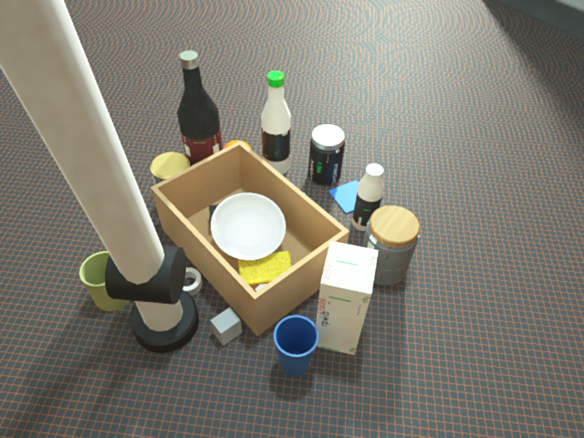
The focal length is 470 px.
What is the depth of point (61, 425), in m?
0.693
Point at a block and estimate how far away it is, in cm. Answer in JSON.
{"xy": [226, 326], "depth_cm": 75.4}
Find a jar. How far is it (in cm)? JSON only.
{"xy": [391, 242], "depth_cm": 76.6}
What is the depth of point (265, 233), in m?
0.884
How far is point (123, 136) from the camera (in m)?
1.114
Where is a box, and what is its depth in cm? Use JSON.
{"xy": [344, 296], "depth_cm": 64.7}
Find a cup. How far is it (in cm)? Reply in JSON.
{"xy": [296, 342], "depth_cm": 75.4}
